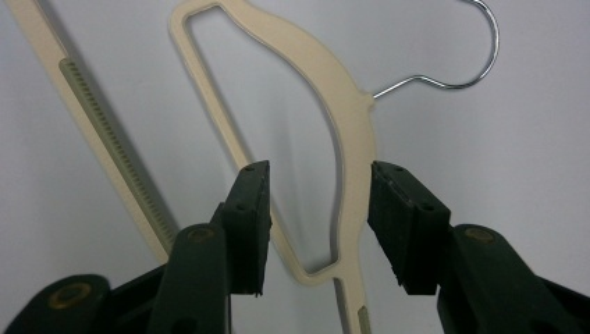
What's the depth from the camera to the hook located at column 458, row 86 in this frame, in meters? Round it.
0.16m.
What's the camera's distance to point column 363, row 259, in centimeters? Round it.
17cm.
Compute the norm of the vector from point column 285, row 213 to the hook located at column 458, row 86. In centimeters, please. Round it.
11cm.
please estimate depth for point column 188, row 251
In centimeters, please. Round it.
6cm.
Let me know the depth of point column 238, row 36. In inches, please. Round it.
6in.
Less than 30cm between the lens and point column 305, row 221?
Yes.
